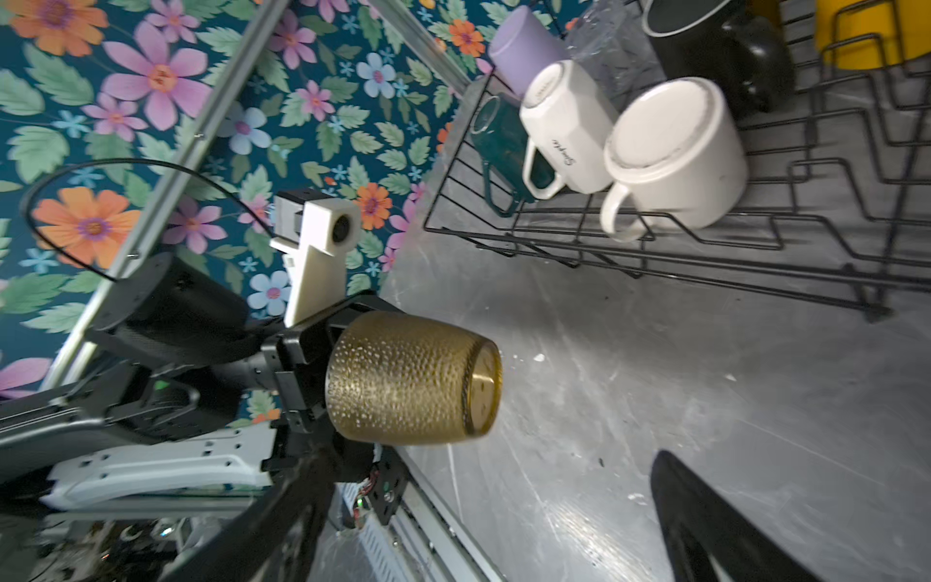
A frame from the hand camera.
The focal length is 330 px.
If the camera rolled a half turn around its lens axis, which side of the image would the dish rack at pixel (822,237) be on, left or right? Left
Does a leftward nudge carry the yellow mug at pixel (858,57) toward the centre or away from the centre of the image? Toward the centre
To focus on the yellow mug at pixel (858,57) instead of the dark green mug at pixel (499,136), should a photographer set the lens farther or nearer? Nearer
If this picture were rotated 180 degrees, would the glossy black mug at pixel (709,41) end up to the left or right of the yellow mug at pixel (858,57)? Right
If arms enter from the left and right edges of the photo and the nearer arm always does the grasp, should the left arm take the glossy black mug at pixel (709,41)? No
